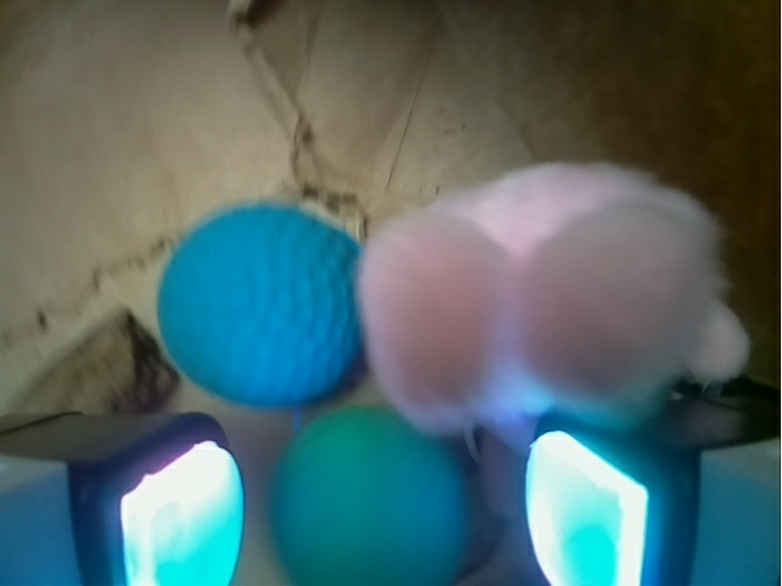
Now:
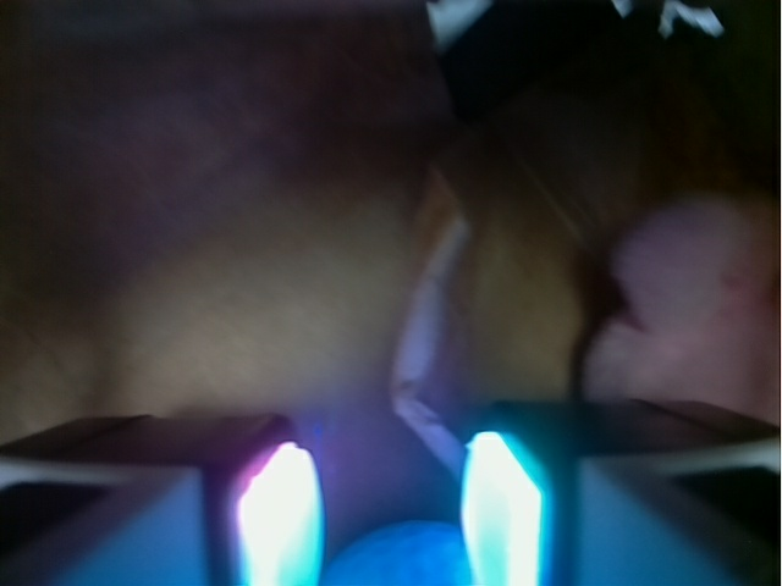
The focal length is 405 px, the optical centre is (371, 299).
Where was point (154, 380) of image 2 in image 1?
[92, 57]
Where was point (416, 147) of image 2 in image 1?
out of view
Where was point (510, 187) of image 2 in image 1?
out of view
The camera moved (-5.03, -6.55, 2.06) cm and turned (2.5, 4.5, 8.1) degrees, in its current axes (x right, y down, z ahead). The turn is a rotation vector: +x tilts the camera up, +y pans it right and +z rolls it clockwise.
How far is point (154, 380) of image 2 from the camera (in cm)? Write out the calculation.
Match in image 1: (92, 57)
Lens distortion: too large to triangulate
Depth ≈ 7.6 cm
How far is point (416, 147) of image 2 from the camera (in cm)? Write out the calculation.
Match in image 1: out of view, so can't triangulate
Depth ≈ 8.3 cm
